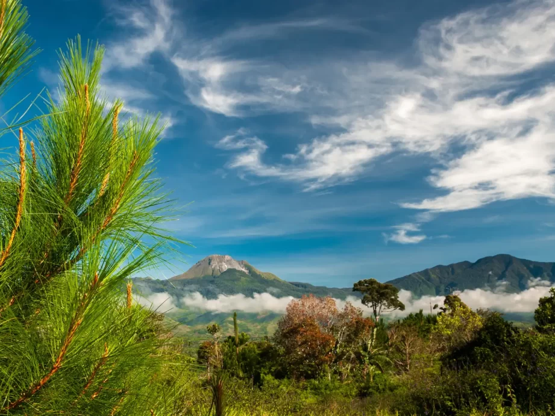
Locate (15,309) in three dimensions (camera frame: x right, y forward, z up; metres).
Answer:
(-1.51, 2.44, -0.59)

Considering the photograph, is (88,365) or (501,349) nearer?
(88,365)

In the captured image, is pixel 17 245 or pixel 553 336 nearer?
pixel 17 245

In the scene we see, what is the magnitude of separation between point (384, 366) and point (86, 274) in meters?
18.6

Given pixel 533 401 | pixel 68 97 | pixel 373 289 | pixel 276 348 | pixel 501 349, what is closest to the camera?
pixel 68 97

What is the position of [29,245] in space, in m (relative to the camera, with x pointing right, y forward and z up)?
(-1.43, 2.44, -0.22)

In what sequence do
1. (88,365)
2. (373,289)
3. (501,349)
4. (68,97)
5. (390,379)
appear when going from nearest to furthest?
1. (88,365)
2. (68,97)
3. (501,349)
4. (390,379)
5. (373,289)

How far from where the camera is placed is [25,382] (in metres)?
2.05

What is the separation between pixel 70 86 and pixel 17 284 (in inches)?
49.5

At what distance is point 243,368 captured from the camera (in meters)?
16.7

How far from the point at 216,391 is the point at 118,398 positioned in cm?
125

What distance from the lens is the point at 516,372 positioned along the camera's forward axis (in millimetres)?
8347

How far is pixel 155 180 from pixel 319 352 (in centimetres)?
1521

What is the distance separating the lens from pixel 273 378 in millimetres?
15042

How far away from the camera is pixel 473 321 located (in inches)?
808

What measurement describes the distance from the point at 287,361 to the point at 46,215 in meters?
15.4

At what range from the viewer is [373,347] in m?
18.9

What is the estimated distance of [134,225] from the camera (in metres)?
2.74

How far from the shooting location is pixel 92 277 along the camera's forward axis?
1.85 meters

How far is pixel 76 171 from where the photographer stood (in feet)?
8.43

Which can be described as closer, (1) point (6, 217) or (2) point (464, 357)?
(1) point (6, 217)

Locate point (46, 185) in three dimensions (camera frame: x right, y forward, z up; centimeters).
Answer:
(-141, 258, 14)

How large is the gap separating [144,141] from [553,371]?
8.10 metres
